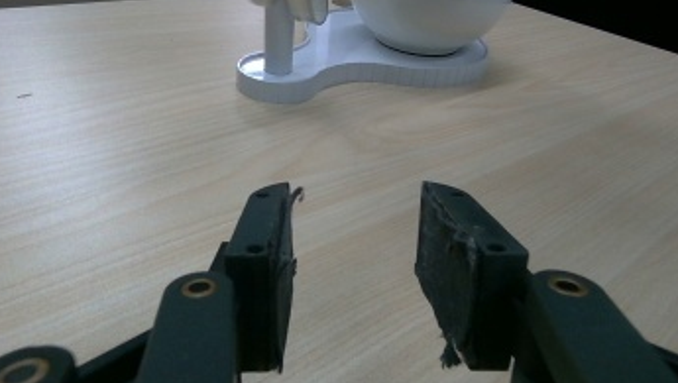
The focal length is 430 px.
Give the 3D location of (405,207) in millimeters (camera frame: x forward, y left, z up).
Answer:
(216, -33, -8)

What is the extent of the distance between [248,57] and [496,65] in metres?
0.23

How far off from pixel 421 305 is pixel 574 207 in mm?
121

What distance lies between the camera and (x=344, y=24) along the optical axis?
0.39 m

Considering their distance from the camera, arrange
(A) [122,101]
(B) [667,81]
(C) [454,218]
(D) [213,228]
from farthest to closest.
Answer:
1. (B) [667,81]
2. (A) [122,101]
3. (D) [213,228]
4. (C) [454,218]

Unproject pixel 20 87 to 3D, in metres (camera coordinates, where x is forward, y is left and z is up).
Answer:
(0.264, 0.205, 0.067)

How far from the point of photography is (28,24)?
35.0 cm

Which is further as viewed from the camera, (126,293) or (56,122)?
(56,122)

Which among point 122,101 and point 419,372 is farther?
point 122,101

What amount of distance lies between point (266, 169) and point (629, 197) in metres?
0.21

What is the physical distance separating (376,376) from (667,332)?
121 millimetres

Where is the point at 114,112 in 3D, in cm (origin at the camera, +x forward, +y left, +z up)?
(25.2, 13.6, 4.8)

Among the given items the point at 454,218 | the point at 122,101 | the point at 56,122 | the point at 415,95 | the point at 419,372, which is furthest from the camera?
the point at 415,95

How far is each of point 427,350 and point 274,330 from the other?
0.302ft

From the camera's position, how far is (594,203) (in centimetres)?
23.9

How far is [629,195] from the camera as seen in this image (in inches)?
9.85

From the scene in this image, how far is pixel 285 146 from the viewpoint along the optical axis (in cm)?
24.7

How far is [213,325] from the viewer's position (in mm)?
61

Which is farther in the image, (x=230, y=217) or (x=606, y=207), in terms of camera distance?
(x=606, y=207)

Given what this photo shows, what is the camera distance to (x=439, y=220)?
3.60 inches

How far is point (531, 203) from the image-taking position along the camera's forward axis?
23.1cm

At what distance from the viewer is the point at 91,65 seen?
11.82 inches

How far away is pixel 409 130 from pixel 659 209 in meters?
0.15
